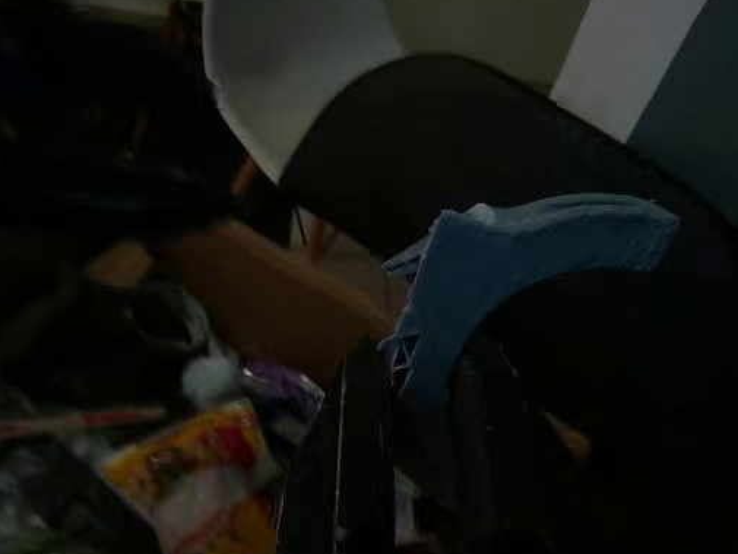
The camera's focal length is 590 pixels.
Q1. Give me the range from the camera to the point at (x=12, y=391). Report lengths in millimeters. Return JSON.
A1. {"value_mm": 353}

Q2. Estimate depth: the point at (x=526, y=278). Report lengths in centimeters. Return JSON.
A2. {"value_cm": 8.7}

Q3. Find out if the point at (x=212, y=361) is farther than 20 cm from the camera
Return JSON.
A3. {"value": true}

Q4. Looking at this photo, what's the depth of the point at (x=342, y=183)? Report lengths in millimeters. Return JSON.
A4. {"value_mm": 500}

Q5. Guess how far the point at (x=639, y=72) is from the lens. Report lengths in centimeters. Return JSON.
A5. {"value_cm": 39.5}

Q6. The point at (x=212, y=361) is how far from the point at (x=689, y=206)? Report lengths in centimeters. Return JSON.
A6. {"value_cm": 33.6}

